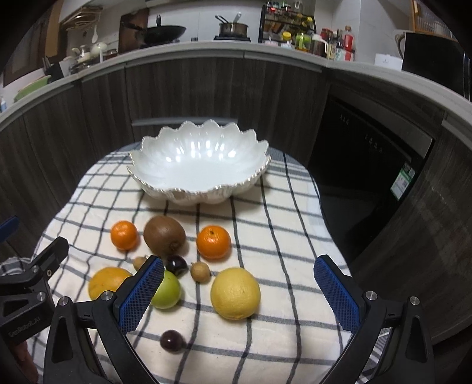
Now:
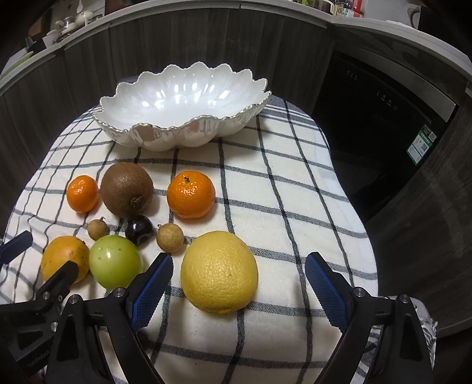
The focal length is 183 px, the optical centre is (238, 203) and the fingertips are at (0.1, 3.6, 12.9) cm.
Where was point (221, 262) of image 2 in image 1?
[237, 285]
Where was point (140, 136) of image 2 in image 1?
[174, 197]
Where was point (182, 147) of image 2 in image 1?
[204, 203]
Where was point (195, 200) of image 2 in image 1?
[218, 246]
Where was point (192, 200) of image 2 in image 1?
[215, 246]
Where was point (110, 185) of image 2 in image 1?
[155, 233]
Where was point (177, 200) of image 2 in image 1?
[205, 246]
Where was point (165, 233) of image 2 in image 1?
[198, 269]
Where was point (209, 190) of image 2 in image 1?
[227, 239]
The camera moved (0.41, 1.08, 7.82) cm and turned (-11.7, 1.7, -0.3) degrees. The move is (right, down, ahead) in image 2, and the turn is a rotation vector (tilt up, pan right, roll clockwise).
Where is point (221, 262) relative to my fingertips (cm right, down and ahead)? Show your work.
Match in image 1: (237, 285)
Lens distortion: too large to triangulate
Estimated depth ≈ 10.5 cm
Right of the camera ≈ -1.1 cm
Down from the camera ≈ 3.6 cm
From the fingertips = (right, down, depth) - fingertips = (-1.1, 3.6, 10.5) - (0.1, 3.6, 12.9) = (-1.2, 0.0, -2.4) cm
Between the fingers? yes
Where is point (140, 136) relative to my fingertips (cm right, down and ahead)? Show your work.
Match in image 1: (174, 197)
Lens distortion: too large to triangulate
Estimated depth ≈ 16.7 cm
Right of the camera ≈ -10.6 cm
Down from the camera ≈ -7.2 cm
From the fingertips = (right, down, depth) - fingertips = (-10.6, -7.2, 16.7) - (0.1, 3.6, 12.9) = (-10.7, -10.8, 3.8) cm
Between the fingers? no
